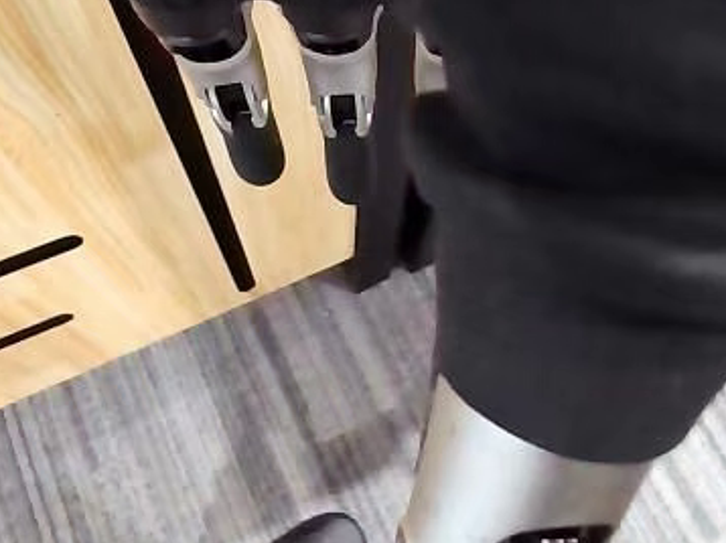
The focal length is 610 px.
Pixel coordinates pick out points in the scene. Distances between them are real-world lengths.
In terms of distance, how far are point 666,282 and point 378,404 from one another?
634mm

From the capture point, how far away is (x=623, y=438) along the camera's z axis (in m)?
0.08

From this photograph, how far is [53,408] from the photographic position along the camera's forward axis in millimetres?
694

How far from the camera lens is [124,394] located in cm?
69.6

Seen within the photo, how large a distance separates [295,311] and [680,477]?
0.48m

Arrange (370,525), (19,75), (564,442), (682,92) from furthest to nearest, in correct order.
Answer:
(370,525), (19,75), (564,442), (682,92)

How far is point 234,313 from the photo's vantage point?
2.400 ft

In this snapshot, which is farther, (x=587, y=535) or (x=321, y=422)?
(x=321, y=422)

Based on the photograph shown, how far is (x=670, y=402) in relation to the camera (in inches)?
3.04

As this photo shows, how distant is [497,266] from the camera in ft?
0.24

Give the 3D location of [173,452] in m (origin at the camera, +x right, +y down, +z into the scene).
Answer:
(-0.205, 0.199, 0.667)

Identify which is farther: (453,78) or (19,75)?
(19,75)

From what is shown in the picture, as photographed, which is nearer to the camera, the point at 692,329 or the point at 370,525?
the point at 692,329

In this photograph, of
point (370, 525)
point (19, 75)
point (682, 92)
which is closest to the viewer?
point (682, 92)

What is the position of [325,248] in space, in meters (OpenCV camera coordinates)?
(-0.036, -0.022, 0.623)

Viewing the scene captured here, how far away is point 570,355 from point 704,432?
714 millimetres

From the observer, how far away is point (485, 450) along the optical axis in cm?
9.0

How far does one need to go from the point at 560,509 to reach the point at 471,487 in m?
0.01

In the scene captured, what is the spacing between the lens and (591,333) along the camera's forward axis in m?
0.07

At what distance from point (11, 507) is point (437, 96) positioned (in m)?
0.74

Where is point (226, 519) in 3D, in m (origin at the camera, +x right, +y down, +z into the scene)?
(-0.144, 0.263, 0.636)

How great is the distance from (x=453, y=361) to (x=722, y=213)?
0.136 feet

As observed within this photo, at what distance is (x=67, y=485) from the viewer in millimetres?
659
